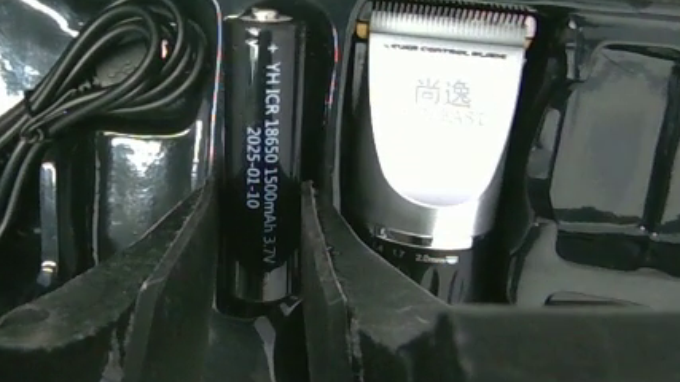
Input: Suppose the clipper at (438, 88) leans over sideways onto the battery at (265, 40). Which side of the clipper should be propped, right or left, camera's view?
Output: Left.
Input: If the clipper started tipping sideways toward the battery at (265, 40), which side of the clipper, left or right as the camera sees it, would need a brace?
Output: Left.
